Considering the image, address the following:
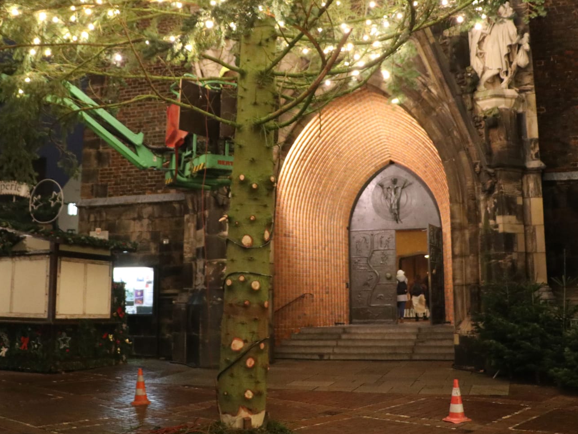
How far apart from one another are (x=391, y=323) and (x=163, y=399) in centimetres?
927

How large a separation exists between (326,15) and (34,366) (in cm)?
836

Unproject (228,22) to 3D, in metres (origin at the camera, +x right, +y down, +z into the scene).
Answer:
(-0.53, -1.70, 5.87)

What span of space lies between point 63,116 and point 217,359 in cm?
709

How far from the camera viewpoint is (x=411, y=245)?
19.3m

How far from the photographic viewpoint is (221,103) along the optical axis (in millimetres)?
13130

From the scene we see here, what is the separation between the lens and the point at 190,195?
15114mm

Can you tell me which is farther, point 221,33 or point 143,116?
point 143,116

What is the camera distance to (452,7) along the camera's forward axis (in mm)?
8272

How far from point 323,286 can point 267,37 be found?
1020 centimetres

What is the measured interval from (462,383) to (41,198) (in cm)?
1123

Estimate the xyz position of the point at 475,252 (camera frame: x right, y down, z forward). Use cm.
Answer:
(351, 68, 1262)

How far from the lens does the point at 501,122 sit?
12469 millimetres

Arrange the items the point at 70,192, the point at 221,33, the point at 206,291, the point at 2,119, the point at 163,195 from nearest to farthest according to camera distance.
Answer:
the point at 221,33 → the point at 2,119 → the point at 206,291 → the point at 163,195 → the point at 70,192

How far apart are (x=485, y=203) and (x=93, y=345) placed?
811 cm

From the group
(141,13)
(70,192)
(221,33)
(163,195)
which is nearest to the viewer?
(221,33)

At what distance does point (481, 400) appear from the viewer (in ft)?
30.2

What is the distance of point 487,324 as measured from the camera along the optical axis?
11.2 m

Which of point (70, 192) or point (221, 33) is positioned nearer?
point (221, 33)

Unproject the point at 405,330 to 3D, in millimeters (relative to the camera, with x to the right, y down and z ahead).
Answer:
(2626, 2546, 15106)

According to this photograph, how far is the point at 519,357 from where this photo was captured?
10578 millimetres

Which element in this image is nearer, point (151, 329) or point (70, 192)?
point (151, 329)

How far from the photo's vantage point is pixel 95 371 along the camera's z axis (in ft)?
42.0
